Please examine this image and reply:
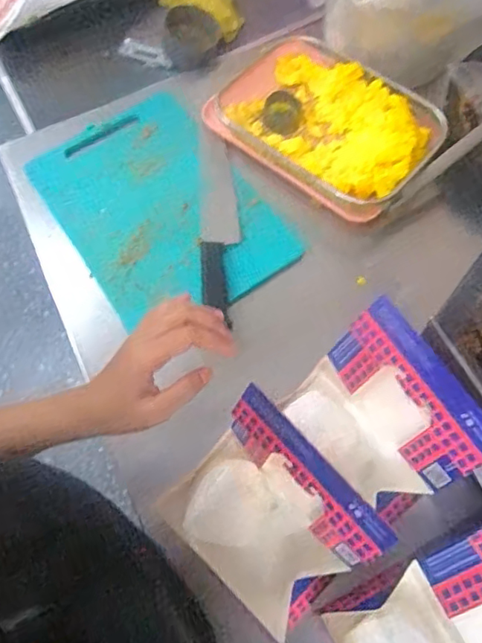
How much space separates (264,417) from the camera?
1.672ft

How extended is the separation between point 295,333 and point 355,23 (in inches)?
18.12

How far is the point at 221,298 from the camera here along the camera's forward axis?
0.699m

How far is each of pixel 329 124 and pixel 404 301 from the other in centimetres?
28.9

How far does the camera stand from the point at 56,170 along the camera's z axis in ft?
2.593

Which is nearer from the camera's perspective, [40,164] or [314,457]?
[314,457]

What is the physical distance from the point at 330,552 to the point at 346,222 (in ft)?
1.374

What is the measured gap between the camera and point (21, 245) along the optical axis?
1657mm

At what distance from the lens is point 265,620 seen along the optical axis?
53.4 cm

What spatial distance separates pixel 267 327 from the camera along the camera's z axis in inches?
27.03

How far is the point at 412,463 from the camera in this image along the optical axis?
1.859 ft

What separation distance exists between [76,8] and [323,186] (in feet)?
1.711

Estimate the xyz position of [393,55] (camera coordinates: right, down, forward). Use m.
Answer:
(0.222, -0.386, 0.787)

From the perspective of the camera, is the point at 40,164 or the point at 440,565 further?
the point at 40,164

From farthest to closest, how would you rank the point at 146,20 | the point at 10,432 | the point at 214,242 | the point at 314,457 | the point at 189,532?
the point at 146,20, the point at 214,242, the point at 189,532, the point at 314,457, the point at 10,432

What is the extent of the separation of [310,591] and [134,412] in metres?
0.286

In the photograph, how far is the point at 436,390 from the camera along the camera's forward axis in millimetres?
526

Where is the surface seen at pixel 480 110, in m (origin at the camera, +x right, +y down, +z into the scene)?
(0.333, -0.293, 0.760)

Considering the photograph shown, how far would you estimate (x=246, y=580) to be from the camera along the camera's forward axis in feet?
1.814

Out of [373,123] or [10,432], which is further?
[373,123]

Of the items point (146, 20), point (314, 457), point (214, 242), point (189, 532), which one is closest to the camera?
point (314, 457)

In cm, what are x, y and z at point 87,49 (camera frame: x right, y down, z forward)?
(-25.9, -45.8, 90.8)

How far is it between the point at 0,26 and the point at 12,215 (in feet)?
2.937
